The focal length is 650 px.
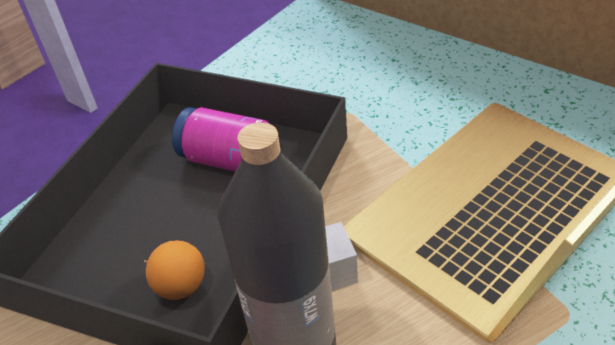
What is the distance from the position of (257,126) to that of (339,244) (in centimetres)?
27.9

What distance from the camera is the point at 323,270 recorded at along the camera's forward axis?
22.65 inches

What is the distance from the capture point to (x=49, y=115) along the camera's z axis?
242.1 centimetres

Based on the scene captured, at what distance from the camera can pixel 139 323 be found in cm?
66.7

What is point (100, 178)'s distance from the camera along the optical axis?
912 mm

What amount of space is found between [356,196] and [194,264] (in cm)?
24.2

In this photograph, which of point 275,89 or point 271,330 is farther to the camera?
point 275,89

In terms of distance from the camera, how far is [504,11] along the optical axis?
1.02 metres

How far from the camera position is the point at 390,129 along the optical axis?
3.128 ft

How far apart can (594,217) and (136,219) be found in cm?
56.8

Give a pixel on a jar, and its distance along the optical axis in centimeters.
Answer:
(210, 136), 86.6 centimeters

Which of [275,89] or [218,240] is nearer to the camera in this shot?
[218,240]

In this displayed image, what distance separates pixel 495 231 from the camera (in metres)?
0.78

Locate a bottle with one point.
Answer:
[280, 261]

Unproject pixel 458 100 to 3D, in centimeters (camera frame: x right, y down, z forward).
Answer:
(23.0, -10.9, 98.7)

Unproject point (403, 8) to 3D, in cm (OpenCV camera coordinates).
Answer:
(16.9, -28.8, 114.0)

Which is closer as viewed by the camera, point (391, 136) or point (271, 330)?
point (271, 330)

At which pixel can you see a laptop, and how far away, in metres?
(496, 213), 0.805 metres

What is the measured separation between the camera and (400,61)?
1070 mm

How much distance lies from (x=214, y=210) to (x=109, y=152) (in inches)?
7.15
